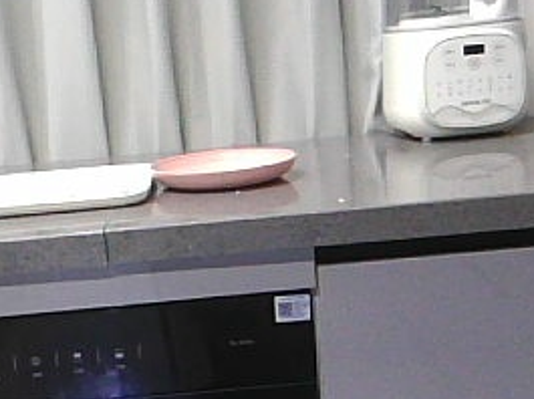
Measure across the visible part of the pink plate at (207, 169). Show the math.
Physical size ~ 17.8 cm
Edge pixels: (154, 174), (292, 163)
Size in the image = sqrt((292 - 154)**2 + (174 - 163)**2) = 138 px
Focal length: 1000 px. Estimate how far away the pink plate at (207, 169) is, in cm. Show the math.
Distance from the camera = focal length * physical size / size in the image = 1000 * 17.8 / 138 = 129.0 cm
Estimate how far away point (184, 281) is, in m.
1.104
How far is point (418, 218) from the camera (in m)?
1.076
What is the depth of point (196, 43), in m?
1.672
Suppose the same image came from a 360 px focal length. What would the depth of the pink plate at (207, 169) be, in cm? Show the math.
Distance from the camera = focal length * physical size / size in the image = 360 * 17.8 / 138 = 46.4 cm
